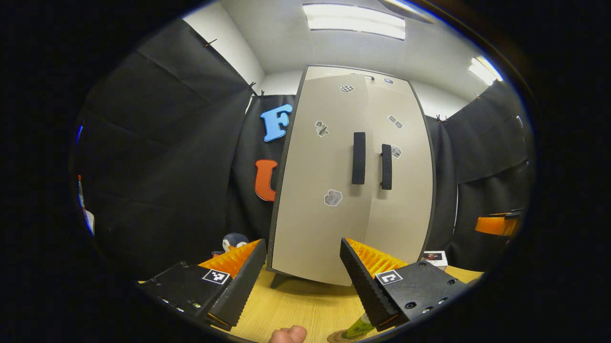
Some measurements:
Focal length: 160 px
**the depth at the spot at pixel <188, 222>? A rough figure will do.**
Approx. 57 cm

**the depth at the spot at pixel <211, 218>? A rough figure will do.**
Approx. 74 cm

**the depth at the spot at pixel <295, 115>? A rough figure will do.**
Approx. 47 cm

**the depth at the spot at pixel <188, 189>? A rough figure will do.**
Approx. 59 cm

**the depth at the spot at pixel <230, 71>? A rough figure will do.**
Approx. 76 cm

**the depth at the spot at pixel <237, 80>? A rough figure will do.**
Approx. 87 cm

